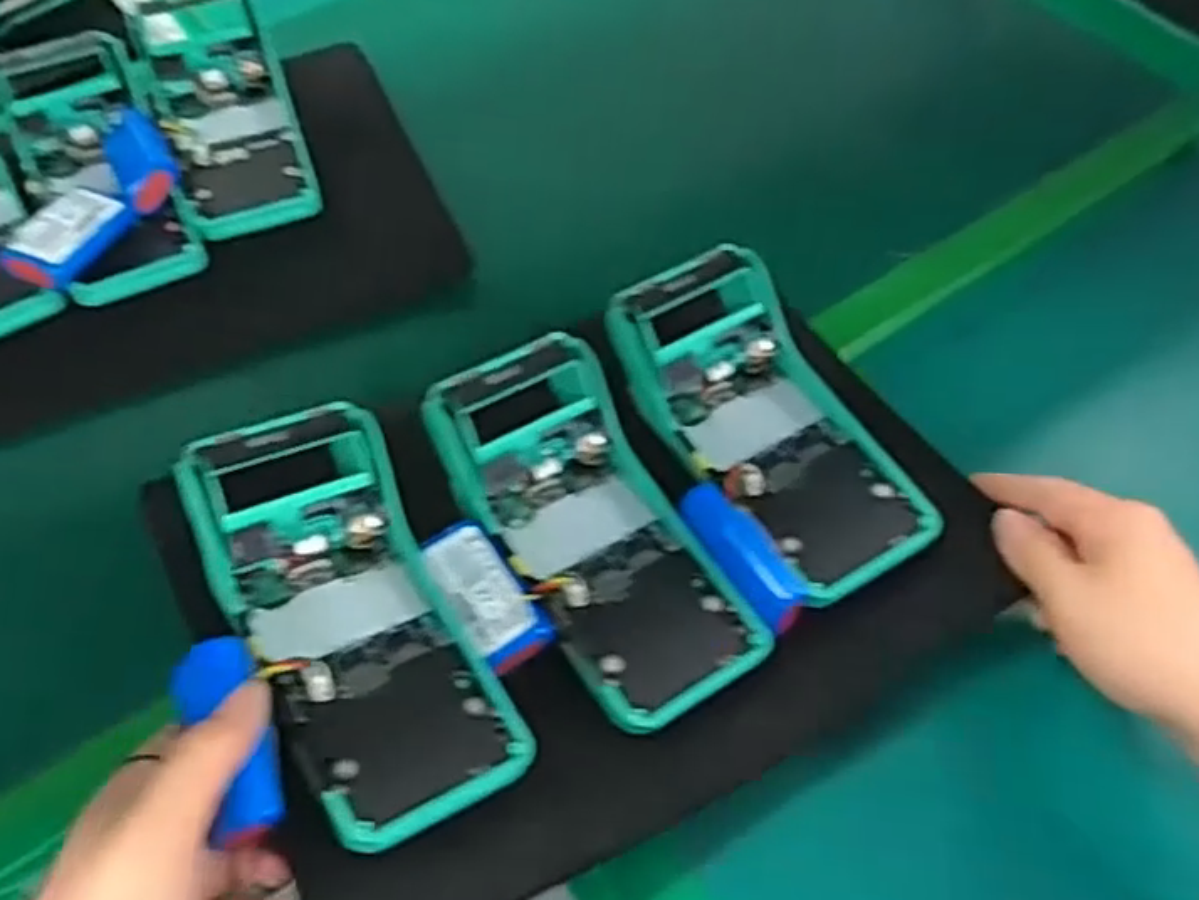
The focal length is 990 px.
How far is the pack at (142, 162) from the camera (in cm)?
59.0
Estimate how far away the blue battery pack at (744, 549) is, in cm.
43.6
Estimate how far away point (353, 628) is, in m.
0.36
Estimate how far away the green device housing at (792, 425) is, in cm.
47.5
